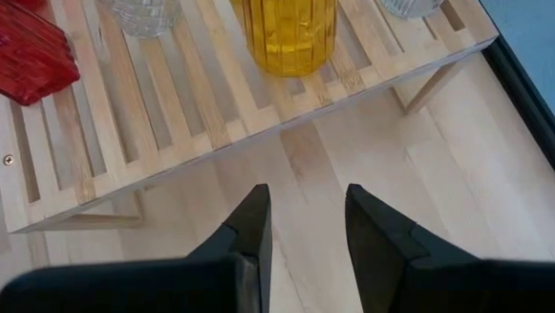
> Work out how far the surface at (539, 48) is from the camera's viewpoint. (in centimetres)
40.3
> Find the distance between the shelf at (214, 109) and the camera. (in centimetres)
24.0
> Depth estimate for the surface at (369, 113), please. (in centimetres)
40.6
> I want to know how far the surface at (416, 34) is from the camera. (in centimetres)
23.8
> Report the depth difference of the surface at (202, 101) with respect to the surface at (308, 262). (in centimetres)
-13.0
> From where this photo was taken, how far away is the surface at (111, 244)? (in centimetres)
39.6
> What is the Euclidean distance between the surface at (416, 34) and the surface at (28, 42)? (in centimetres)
28.3
